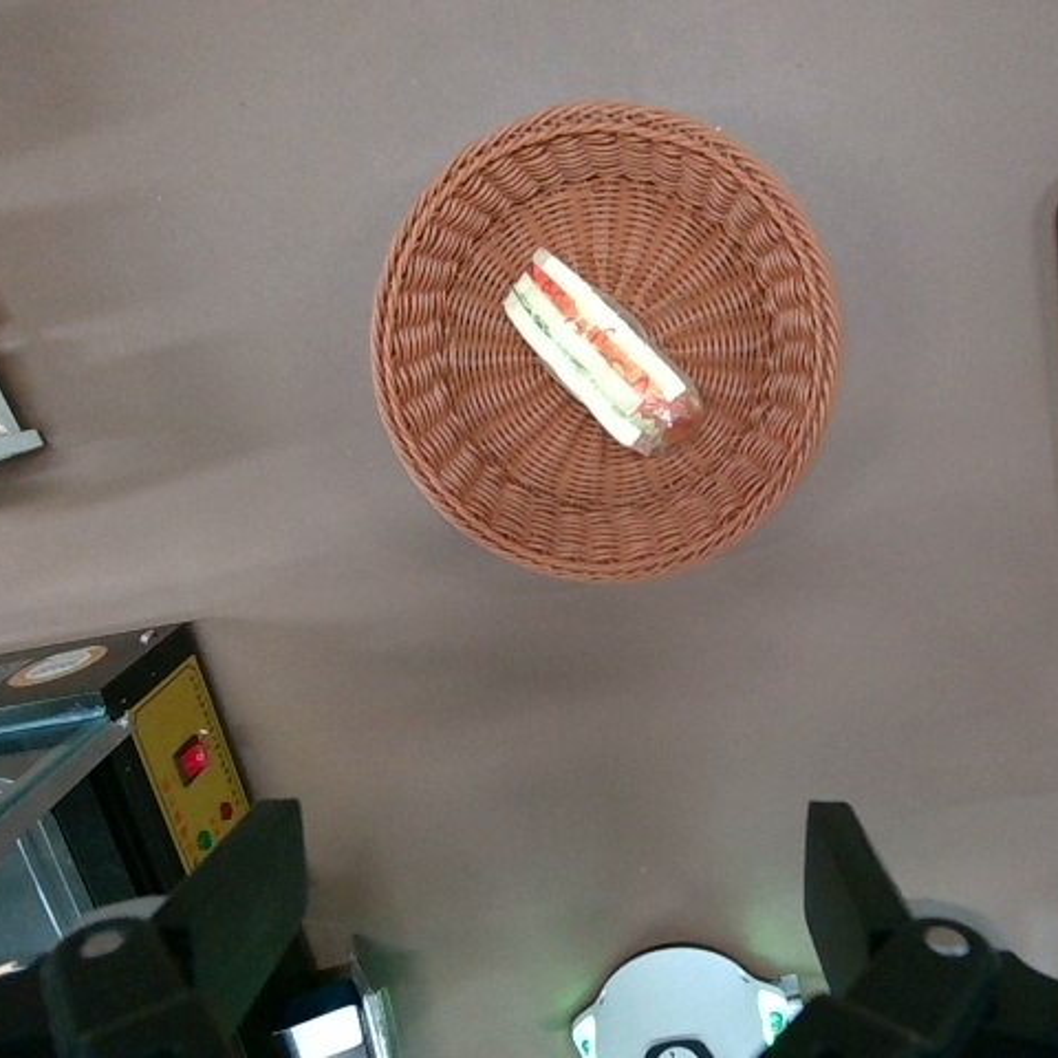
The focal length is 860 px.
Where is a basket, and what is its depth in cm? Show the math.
Location: (646, 199)
Edge pixels: (606, 104), (606, 580)
Size in pixels = 580 − 104 = 476 px
Actual size ≈ 29.0 cm
Distance from the camera = focal length × actual size ÷ size in pixels = 860 × 29.0 ÷ 476 = 52.4 cm
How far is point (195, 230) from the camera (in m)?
0.563
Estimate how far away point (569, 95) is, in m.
0.541
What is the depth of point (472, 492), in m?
0.575
